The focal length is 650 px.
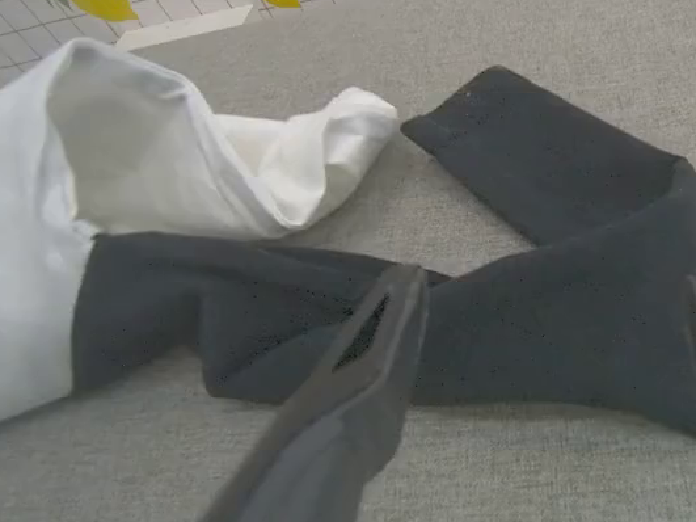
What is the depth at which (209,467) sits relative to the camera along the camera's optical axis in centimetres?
21.3

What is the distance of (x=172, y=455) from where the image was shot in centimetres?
22.2

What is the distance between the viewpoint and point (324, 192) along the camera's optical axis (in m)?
0.234

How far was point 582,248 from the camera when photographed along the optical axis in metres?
0.175

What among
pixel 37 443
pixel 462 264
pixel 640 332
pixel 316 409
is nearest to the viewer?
pixel 316 409

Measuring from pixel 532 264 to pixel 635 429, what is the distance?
0.053 metres

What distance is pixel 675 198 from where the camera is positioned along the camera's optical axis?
0.565 ft

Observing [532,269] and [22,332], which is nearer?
[532,269]

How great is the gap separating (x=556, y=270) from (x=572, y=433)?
0.045 meters

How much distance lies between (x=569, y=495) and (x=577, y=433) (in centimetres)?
1.6

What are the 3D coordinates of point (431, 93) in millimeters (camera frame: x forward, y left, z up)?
(283, -36, 73)

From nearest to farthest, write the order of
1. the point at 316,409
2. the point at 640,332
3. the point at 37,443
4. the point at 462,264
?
the point at 316,409
the point at 640,332
the point at 462,264
the point at 37,443

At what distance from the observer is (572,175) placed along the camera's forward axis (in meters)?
0.213

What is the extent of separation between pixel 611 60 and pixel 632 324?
13.6cm

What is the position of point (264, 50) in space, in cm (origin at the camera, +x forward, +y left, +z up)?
(36.7, 4.4, 11.3)

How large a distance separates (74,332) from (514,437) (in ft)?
0.466

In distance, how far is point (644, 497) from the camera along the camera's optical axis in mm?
152

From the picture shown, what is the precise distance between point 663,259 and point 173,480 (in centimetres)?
16.0

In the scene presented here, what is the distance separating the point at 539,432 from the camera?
0.172 m

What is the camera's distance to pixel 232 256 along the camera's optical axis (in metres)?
0.221

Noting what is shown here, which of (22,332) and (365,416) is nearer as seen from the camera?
(365,416)

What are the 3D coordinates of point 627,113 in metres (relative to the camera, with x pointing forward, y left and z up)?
(0.229, -0.105, 0.056)

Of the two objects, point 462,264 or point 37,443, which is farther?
point 37,443
